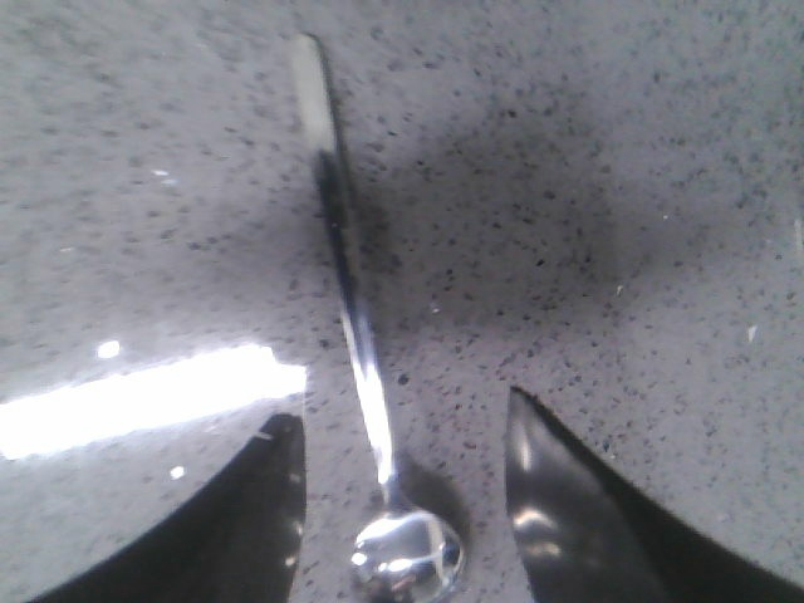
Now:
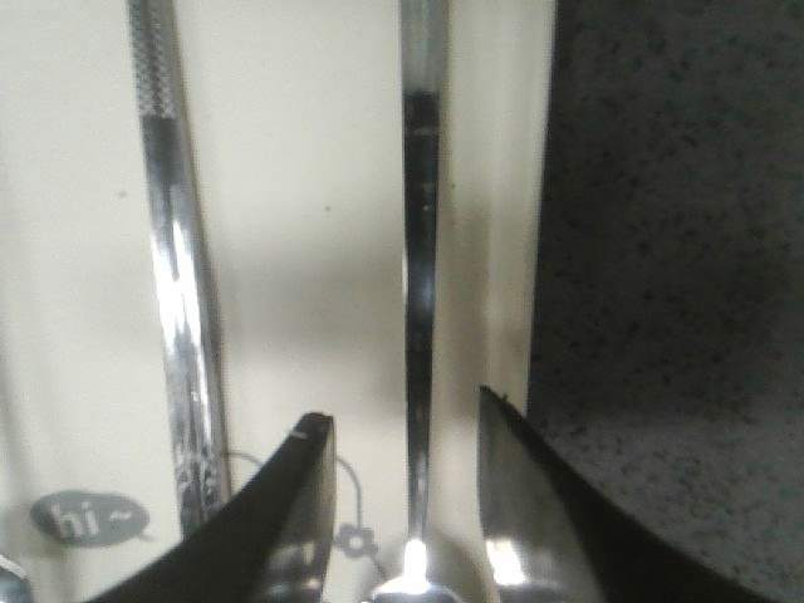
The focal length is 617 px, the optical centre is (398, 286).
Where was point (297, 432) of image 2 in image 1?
on the gripper
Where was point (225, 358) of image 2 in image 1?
out of view
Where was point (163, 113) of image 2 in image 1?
out of view
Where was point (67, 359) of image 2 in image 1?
out of view
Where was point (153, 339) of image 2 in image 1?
out of view
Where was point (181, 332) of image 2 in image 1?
out of view
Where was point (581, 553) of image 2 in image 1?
on the gripper
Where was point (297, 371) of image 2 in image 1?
out of view
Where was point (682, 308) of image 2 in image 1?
out of view
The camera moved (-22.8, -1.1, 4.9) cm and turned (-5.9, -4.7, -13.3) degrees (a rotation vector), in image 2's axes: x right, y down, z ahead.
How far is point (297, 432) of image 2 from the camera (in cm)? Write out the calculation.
In image 1: it moves with the camera, so can't triangulate
Depth by eye ≈ 10.3 cm
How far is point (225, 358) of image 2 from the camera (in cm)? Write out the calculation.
In image 1: out of view, so can't triangulate
Depth by eye ≈ 15.3 cm
